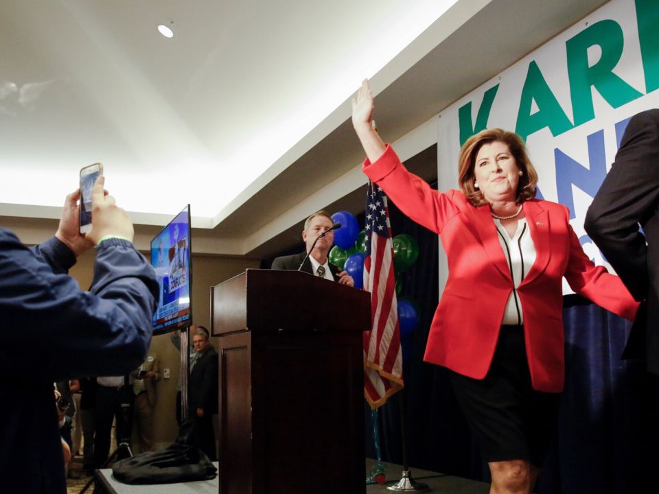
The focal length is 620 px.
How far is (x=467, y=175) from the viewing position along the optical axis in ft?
6.79

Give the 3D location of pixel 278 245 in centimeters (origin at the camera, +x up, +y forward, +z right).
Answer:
(2, 891, -73)

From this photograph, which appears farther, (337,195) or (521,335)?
(337,195)

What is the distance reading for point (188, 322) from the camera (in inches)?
153

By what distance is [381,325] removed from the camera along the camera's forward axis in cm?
369

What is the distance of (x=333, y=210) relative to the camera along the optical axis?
22.5 feet

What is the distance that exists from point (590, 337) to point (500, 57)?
1.80 meters

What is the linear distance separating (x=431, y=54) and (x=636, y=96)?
141cm

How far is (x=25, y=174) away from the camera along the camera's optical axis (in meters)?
7.94

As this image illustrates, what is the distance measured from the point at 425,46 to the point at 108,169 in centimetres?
518

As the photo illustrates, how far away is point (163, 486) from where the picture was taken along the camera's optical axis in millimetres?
3332

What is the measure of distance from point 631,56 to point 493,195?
144 cm

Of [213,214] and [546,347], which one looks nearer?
[546,347]

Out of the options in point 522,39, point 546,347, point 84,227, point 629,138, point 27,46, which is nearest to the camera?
point 84,227

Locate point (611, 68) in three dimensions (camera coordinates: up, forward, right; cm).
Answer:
(87, 291, 137)

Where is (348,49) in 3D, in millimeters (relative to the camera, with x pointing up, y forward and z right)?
(1491, 4661, 145)

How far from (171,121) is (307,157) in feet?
6.37

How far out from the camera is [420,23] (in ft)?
13.3

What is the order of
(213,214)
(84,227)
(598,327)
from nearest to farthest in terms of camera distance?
(84,227) → (598,327) → (213,214)

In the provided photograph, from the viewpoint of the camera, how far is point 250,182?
7.47 meters

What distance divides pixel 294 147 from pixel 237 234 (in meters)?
3.84

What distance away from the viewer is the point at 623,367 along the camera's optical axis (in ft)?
9.14

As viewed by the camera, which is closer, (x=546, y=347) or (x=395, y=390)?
(x=546, y=347)
